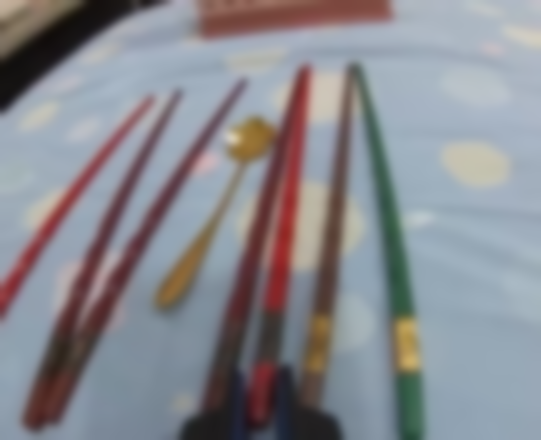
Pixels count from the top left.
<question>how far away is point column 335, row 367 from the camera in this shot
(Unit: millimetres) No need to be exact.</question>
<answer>123 millimeters</answer>
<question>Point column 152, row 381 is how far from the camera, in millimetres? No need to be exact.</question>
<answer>129 millimeters</answer>
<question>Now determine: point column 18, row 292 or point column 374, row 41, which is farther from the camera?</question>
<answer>Point column 374, row 41</answer>
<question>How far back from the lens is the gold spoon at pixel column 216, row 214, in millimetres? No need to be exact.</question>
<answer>183 millimeters</answer>
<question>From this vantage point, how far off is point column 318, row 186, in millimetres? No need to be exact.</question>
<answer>185 millimeters</answer>
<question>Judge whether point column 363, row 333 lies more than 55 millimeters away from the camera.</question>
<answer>Yep</answer>
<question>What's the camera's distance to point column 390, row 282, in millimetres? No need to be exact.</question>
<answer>140 millimeters</answer>
